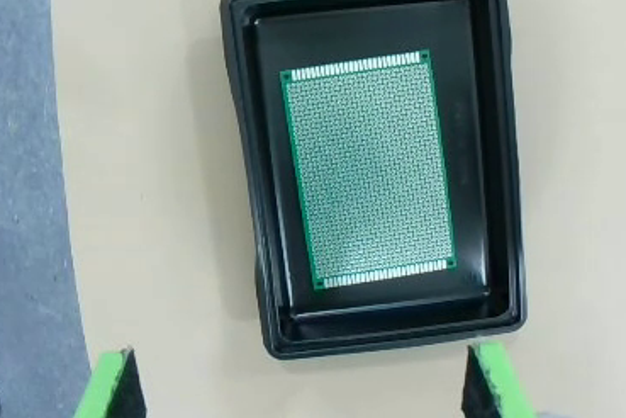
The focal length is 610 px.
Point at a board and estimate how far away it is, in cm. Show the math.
Pixel: (368, 172)
Endpoints: (354, 60), (386, 278)
Size in pixels = √((386 - 354)² + (278 - 60)²) = 220 px
True size ≈ 11.9 cm
Depth = focal length · true size / size in pixels = 610 · 11.9 / 220 = 33.0 cm
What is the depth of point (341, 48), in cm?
31.4
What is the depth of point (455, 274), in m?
0.329
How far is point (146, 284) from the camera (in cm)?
33.6
